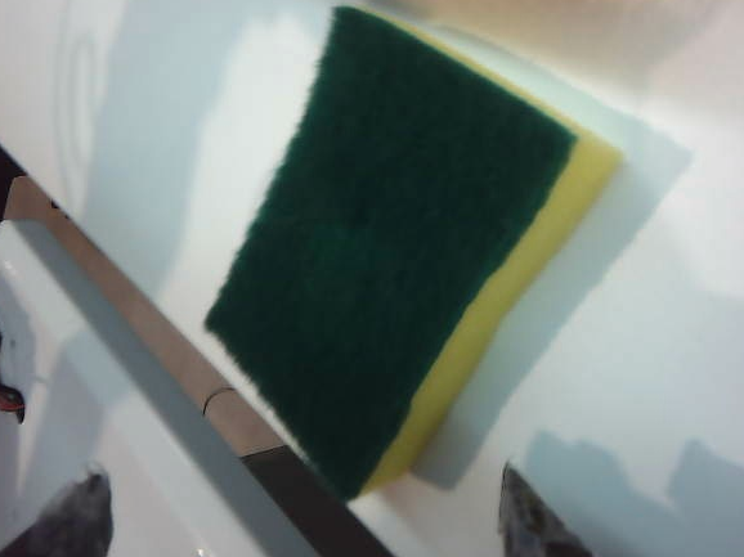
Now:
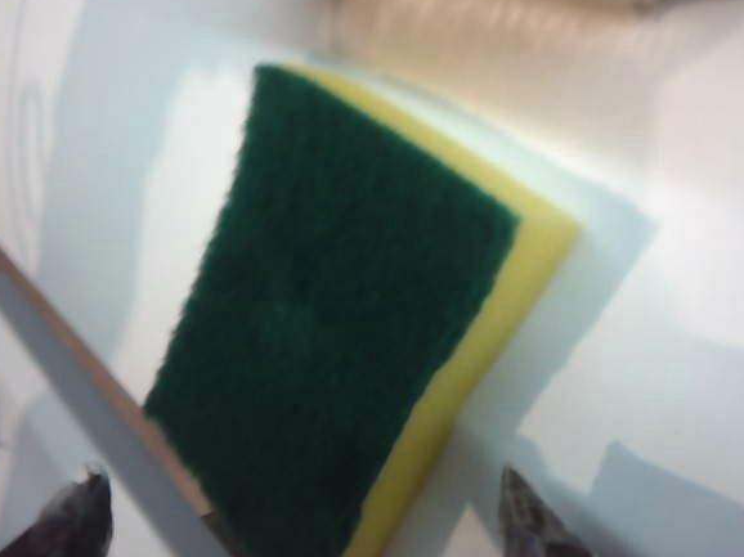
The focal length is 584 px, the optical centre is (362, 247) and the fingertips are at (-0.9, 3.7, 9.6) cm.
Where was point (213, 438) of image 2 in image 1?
[271, 344]
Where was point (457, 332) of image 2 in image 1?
[513, 239]
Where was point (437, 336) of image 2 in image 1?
[495, 242]
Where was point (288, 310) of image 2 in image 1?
[349, 230]
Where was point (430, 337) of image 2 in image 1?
[488, 244]
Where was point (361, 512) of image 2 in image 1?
[407, 412]
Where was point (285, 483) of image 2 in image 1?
[340, 382]
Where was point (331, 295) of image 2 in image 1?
[394, 214]
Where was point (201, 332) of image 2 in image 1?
[264, 252]
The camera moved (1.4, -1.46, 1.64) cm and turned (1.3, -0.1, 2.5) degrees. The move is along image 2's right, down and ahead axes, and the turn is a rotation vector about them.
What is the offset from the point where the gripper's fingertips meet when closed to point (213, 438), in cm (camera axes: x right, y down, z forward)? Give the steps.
In image 1: (271, 344)
Lens distortion: small
With the camera's turn undone = (271, 344) rotated by (-1.3, 0.1, -2.5) degrees = (276, 362)
Parallax in y = 362 − 438 = -76 px
Pixels from centre = 362 − 247 = 115 px
Depth = (focal length × move down − pixels from centre × move ahead) / parallax = (584 × (-1.46) − 115 × 1.64) / (-76) = (-852.64 − 188.6) / (-76) = -1041.24 / (-76) = 13.7 cm
Right of the camera = (x − centre x) × depth / focal length = (213 − 362) × 13.7 / 584 = -3.5 cm
Down from the camera = (y − centre y) × depth / focal length = (438 − 247) × 13.7 / 584 = 4.5 cm
From the fingertips = (right, down, depth) − fingertips = (-3.5, 4.5, 13.7) − (-0.9, 3.7, 9.6) = (-2.6, 0.8, 4.1) cm
If I closed now, would that point be between the fingertips? no
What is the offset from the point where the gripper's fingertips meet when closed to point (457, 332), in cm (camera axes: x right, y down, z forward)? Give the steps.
In image 1: (513, 239)
Lens distortion: small
With the camera's turn undone = (513, 239) rotated by (-1.3, 0.1, -2.5) degrees = (514, 246)
Parallax in y = 246 − 332 = -86 px
Pixels from centre = 246 − 247 = -1 px
Depth = (focal length × move down − pixels from centre × move ahead) / parallax = (584 × (-1.46) − (-1) × 1.64) / (-86) = (-852.64 − (-1.64)) / (-86) = -851 / (-86) = 9.9 cm
Right of the camera = (x − centre x) × depth / focal length = (457 − 362) × 9.9 / 584 = 1.6 cm
Down from the camera = (y − centre y) × depth / focal length = (332 − 247) × 9.9 / 584 = 1.4 cm
From the fingertips = (right, down, depth) − fingertips = (1.6, 1.4, 9.9) − (-0.9, 3.7, 9.6) = (2.5, -2.3, 0.3) cm
If I closed now, would that point be between the fingertips? no
